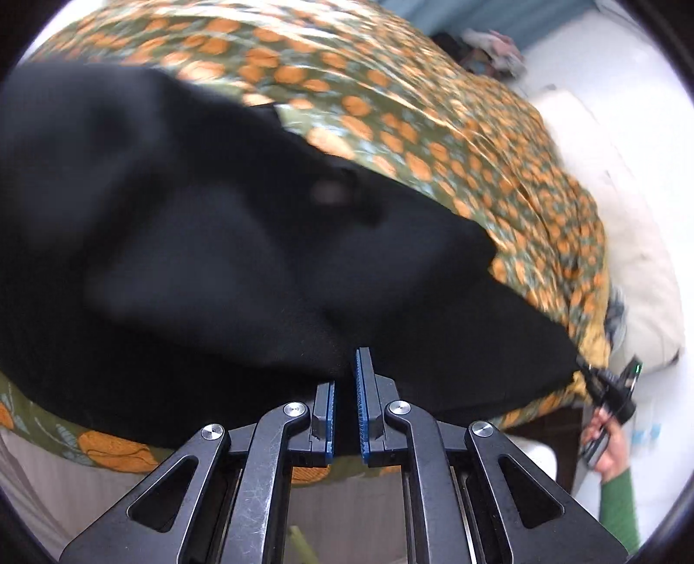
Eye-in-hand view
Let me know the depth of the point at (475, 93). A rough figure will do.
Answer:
Around 32 inches.
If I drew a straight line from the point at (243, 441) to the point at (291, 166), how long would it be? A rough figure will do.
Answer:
Around 6 inches.
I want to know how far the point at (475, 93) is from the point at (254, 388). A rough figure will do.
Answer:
Around 50 inches.
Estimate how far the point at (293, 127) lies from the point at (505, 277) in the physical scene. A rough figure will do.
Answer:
Around 14 inches.
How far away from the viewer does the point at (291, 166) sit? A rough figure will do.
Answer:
Around 6 inches.
